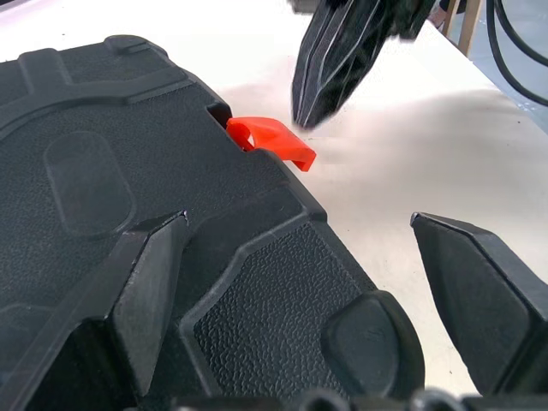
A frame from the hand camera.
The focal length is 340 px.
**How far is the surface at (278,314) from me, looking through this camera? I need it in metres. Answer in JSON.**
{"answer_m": 0.092}

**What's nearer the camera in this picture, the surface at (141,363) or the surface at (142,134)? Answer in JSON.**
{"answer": "surface at (141,363)"}

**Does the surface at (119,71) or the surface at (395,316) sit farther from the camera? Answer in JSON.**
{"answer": "surface at (119,71)"}

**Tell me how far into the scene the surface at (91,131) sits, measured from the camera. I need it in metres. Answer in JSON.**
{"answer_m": 0.137}

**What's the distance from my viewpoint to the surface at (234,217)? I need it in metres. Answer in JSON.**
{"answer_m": 0.110}

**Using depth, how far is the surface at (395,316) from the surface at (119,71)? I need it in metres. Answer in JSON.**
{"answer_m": 0.165}

